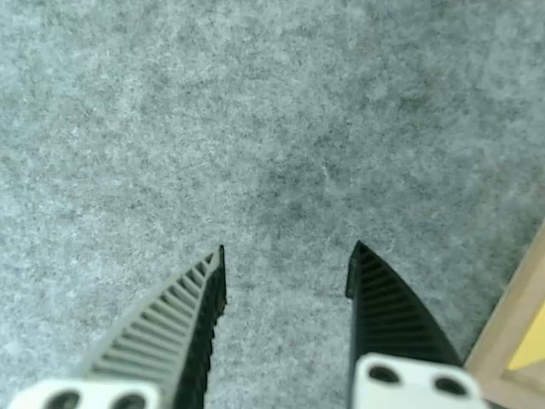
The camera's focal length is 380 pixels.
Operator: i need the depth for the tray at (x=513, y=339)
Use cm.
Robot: Approximately 14.3 centimetres.
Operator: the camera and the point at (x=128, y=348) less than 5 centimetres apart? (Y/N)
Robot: N
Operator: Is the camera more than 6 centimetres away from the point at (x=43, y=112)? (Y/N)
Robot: Y
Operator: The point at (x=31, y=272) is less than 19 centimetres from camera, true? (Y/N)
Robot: Y
